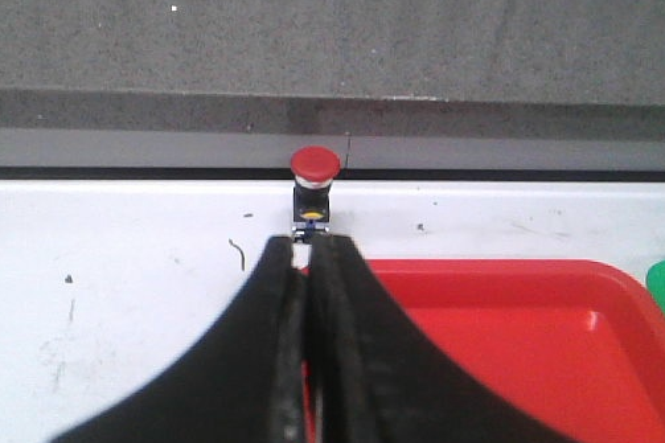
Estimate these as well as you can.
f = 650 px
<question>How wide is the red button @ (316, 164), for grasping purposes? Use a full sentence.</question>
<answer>The breadth of the red button @ (316, 164) is about 1.5 in.</answer>
